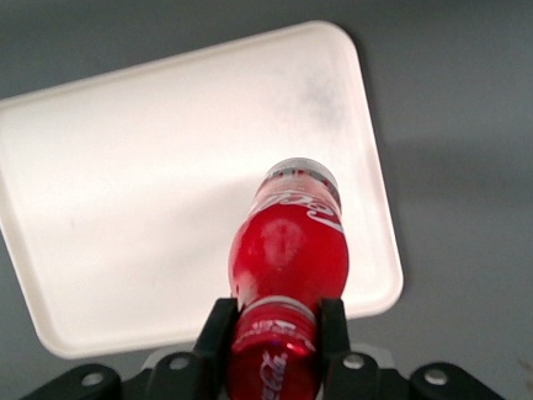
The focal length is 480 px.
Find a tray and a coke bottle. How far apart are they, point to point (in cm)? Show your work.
Tray: at (126, 187), depth ≈ 44.9 cm
Coke bottle: at (287, 243), depth ≈ 17.4 cm
Gap in the image plane ≈ 16.2 cm
Depth gap = 44.9 − 17.4 = 27.5 cm
Distance = √(gap in the image plane² + depth gap²) = √(16.2² + 27.5²) = 31.9 cm
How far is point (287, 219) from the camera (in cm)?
18.4
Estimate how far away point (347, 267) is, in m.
0.19
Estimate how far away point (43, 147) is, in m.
0.45
